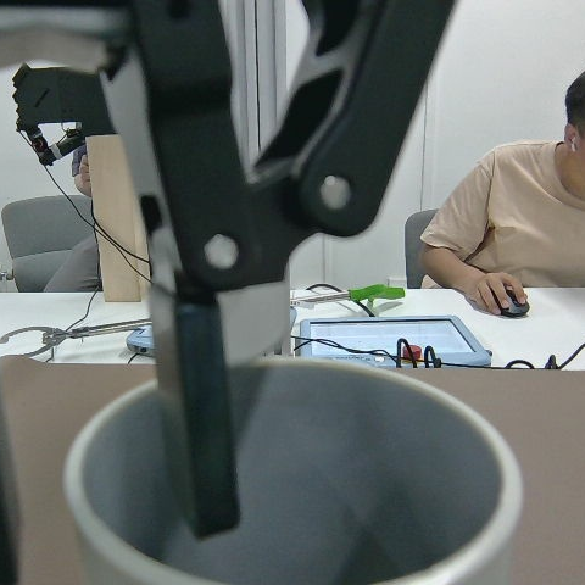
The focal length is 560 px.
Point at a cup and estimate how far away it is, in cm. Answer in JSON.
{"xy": [374, 480], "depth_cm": 15.8}
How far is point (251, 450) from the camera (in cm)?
16.7
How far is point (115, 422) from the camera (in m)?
0.14
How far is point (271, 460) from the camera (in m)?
0.17
